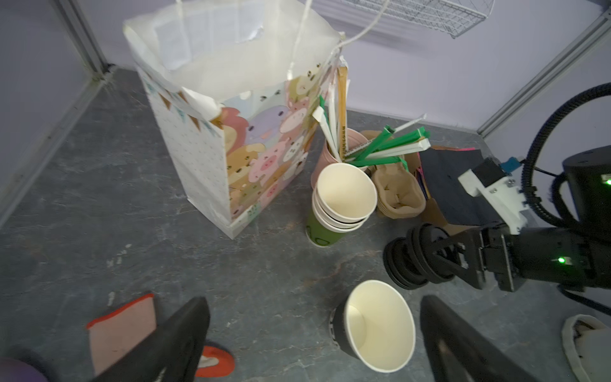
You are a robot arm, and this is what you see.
[request] how much do we translate the arm in the plane at right angles to the fingers to target the gift bag at <236, 78>
(Unit: cm)
[reply] left: 10.7 centimeters, up: 8.0 centimeters
[request] In the end effector's frame, what is the left/right and up/down move toward the cup at <372, 328>, in cm?
[reply] right: 9.8 centimeters, down: 24.0 centimeters
[request] Distance of the gift bag at <236, 78> from the lens, in cm?
[reply] 32.0 centimeters
